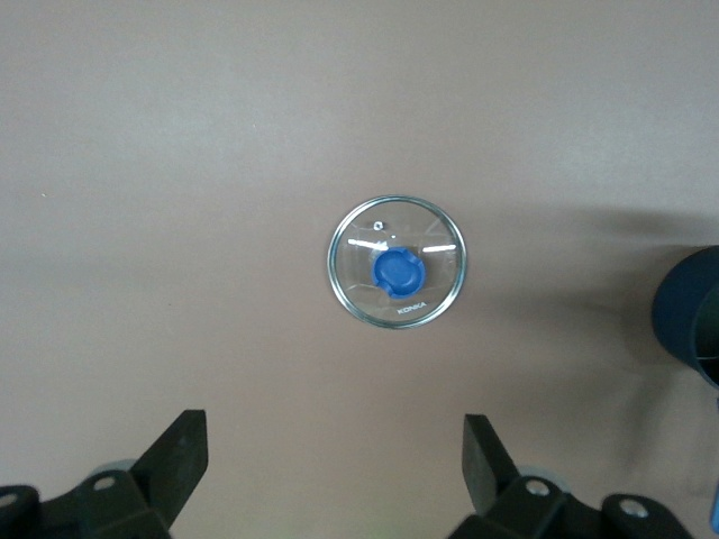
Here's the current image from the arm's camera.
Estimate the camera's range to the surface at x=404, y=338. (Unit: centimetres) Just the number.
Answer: 57.8
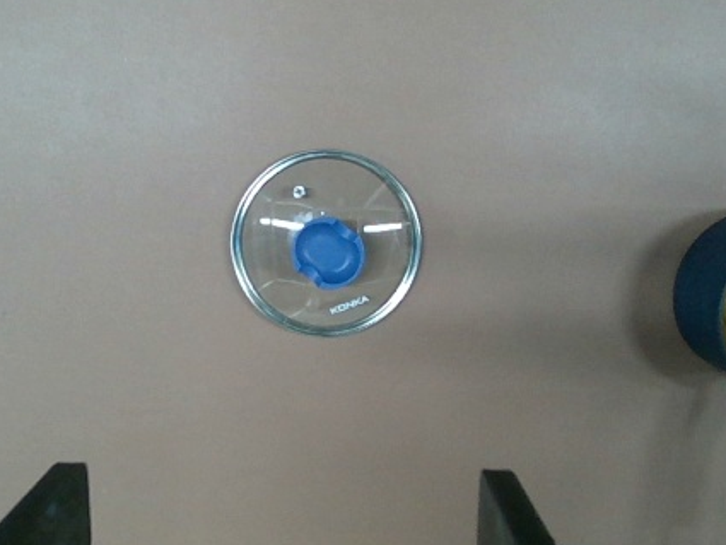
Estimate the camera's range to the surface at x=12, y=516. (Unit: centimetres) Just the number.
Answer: 12.2
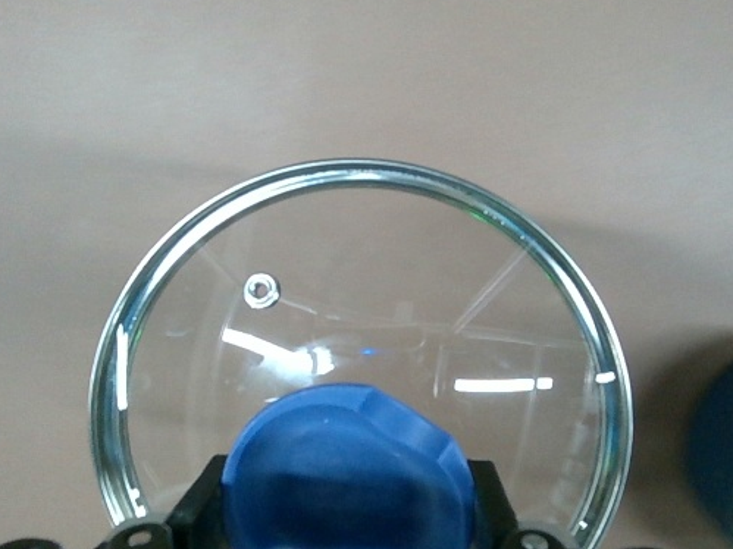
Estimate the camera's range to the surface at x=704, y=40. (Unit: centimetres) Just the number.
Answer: 34.4
